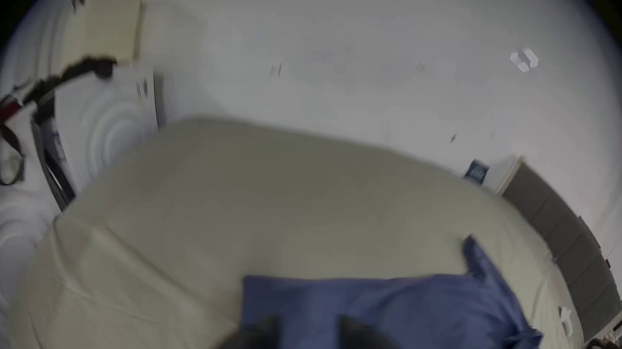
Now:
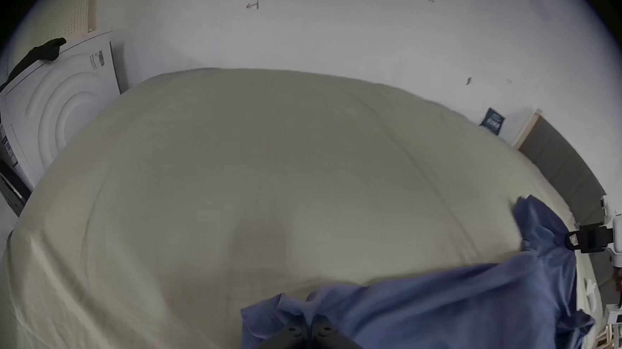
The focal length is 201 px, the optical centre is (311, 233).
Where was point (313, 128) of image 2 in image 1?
[321, 189]
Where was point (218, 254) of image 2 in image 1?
[266, 264]
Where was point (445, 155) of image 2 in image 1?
[417, 209]
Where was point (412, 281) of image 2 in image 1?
[373, 287]
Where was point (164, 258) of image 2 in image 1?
[231, 263]
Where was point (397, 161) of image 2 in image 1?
[377, 215]
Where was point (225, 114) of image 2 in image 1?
[260, 169]
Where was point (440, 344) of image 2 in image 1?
[388, 323]
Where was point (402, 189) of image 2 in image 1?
[376, 235]
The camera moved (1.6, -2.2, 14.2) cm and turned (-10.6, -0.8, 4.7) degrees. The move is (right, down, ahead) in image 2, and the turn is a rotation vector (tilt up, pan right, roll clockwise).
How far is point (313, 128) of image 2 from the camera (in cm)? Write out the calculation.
Match in image 1: (321, 189)
Lens distortion: too large to triangulate
Estimated depth ~ 28.7 cm
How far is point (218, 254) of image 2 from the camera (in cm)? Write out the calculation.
Match in image 1: (266, 264)
Lens distortion: too large to triangulate
Estimated depth ~ 15.6 cm
